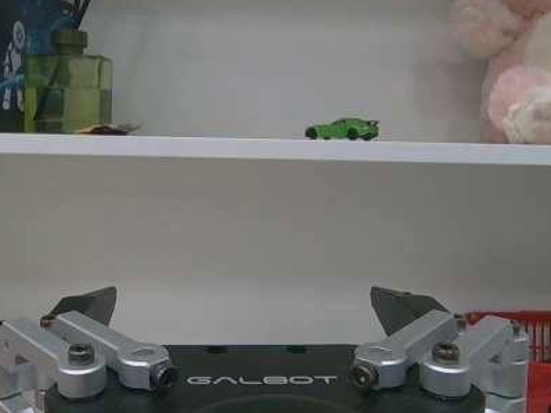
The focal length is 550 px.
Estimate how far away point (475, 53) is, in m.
0.648
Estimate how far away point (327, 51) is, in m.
0.733
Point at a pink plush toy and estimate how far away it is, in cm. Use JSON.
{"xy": [548, 13], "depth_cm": 62.5}
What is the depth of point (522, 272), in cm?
75.2
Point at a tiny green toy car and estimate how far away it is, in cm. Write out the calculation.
Pixel: (345, 129)
Edges: (308, 128), (378, 130)
Size in the image = √((378 − 308)² + (130 − 128)²) = 70 px
True size ≈ 7.8 cm
Distance from the camera = focal length × true size ÷ size in the image = 550 × 7.8 ÷ 70 = 61.3 cm
